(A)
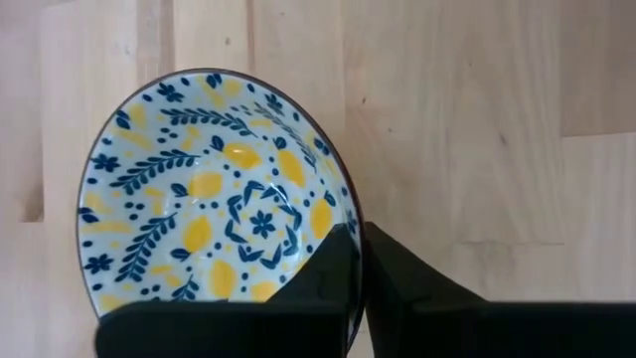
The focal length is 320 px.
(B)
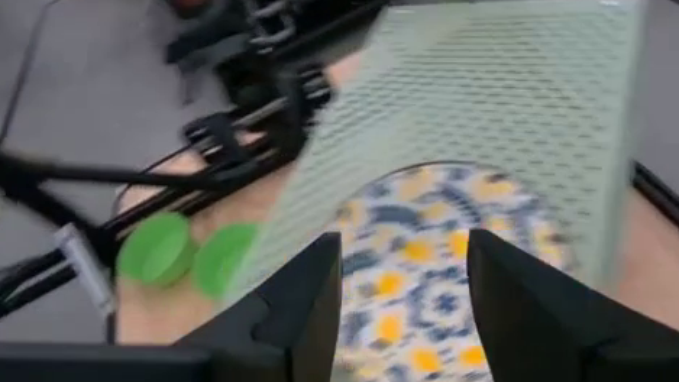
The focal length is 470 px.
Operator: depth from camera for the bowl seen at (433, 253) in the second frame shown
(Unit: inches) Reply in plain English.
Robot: The camera is 10.5 inches from the bowl seen at (433, 253) in the second frame shown.
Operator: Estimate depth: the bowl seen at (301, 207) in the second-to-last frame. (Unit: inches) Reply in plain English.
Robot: About 5.2 inches from the camera.
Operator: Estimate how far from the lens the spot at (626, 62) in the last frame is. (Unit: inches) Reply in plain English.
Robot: About 12.4 inches.
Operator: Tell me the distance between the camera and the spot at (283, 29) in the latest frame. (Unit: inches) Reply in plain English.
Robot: Its depth is about 96.9 inches.
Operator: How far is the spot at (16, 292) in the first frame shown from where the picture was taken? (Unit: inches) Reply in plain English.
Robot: About 7.1 inches.
